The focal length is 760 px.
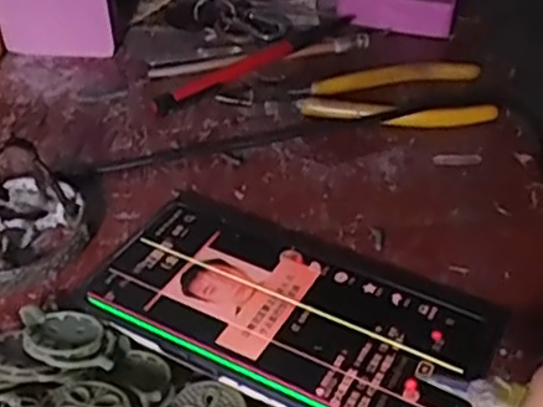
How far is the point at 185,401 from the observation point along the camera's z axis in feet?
0.932

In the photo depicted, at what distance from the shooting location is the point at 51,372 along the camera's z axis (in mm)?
280

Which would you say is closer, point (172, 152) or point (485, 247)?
point (485, 247)

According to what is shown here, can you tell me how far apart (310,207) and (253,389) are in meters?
0.114

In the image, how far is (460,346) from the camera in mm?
294

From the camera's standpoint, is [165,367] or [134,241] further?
[134,241]

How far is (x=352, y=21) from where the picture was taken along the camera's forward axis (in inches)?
19.40

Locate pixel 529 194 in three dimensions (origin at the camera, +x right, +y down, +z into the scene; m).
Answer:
(0.130, -0.005, 0.377)

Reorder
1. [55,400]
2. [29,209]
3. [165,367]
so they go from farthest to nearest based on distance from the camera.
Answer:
[29,209] > [165,367] > [55,400]

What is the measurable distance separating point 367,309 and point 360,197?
8.3 cm

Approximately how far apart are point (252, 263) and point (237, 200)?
5.5 cm

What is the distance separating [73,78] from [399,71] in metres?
0.197

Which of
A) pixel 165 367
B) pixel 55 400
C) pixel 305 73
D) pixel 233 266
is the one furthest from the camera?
pixel 305 73

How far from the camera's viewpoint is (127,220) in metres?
0.370

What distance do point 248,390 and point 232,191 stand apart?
0.124 meters

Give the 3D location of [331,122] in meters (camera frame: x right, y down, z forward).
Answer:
(0.034, -0.045, 0.421)

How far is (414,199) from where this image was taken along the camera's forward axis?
0.376 metres

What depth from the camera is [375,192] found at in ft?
1.243

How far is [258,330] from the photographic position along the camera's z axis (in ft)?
0.983

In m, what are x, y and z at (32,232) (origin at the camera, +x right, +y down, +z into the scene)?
(-0.110, 0.013, 0.354)

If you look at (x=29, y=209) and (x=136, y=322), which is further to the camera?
(x=29, y=209)

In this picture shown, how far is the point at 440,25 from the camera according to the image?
47.7 centimetres

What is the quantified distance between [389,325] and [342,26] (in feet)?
0.825
